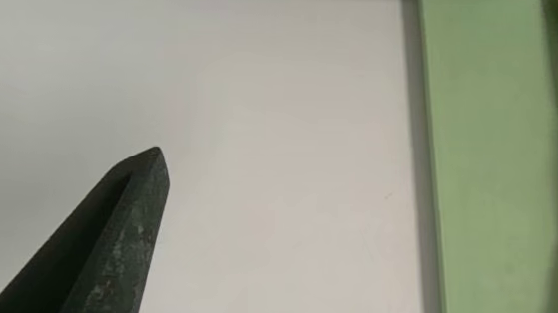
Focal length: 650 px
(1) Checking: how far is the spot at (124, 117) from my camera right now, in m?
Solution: Estimated at 0.34 metres.
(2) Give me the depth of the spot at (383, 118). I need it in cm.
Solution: Around 35 centimetres.
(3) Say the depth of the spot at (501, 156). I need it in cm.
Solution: The camera is 35 centimetres from the spot at (501, 156).
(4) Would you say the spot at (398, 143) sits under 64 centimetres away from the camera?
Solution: Yes
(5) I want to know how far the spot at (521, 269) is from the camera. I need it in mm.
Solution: Around 332 millimetres.
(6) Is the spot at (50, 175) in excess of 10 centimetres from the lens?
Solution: Yes
